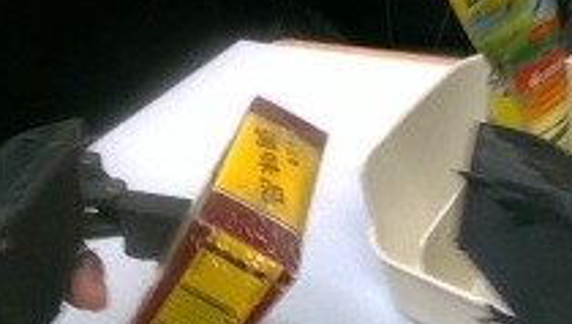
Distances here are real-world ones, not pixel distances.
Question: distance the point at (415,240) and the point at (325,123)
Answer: ~19.5 centimetres

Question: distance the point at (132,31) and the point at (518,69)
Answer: ~113.8 centimetres

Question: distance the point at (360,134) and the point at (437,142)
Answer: ~14.7 centimetres

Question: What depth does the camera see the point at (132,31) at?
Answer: About 127.6 centimetres.

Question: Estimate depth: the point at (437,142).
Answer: 34.2 centimetres.

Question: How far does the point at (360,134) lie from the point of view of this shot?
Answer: 48.6 centimetres from the camera.

